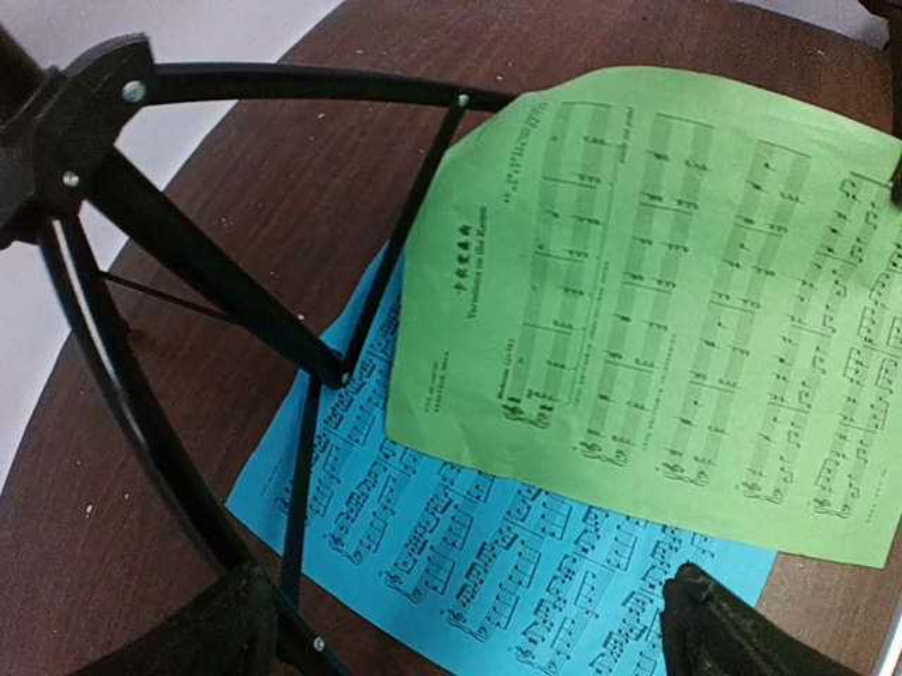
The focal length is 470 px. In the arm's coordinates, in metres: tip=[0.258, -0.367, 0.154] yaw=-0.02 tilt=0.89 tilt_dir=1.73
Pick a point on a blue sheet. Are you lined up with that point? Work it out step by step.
Blue sheet: pixel (479, 564)
Going straight down, the gripper lands at: (530, 579)
Offset right in the image ~ -0.025 m
Offset up in the image ~ 0.008 m
Image right, in the arm's axes = (cos(yaw), sin(yaw)) = (cos(-0.02), sin(-0.02)) = (1.000, -0.020)
Image up, in the arm's axes = (-sin(yaw), cos(yaw)) = (0.020, 1.000)
Move = offset right * image right + offset up * image up = -0.025 * (1.000, -0.020) + 0.008 * (0.020, 1.000) = (-0.025, 0.009) m
Target = tip + move = (0.258, -0.367) + (-0.025, 0.009) = (0.233, -0.358) m
Distance to move = sqrt((-0.025)**2 + 0.009**2) = 0.027 m
Lined up (within 0.02 m)? 0.027 >= 0.02, so no
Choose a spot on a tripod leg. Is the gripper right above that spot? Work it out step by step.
Tripod leg: pixel (212, 282)
Going straight down, the gripper lands at: (530, 579)
Offset right in the image ~ -0.098 m
Offset up in the image ~ 0.099 m
Image right, in the arm's axes = (cos(yaw), sin(yaw)) = (cos(-0.02), sin(-0.02)) = (1.000, -0.020)
Image up, in the arm's axes = (-sin(yaw), cos(yaw)) = (0.020, 1.000)
Move = offset right * image right + offset up * image up = -0.098 * (1.000, -0.020) + 0.099 * (0.020, 1.000) = (-0.096, 0.101) m
Target = tip + move = (0.258, -0.367) + (-0.096, 0.101) = (0.162, -0.266) m
Distance to move = sqrt((-0.096)**2 + 0.101**2) = 0.139 m
Lined up (within 0.02 m)? 0.139 >= 0.02, so no
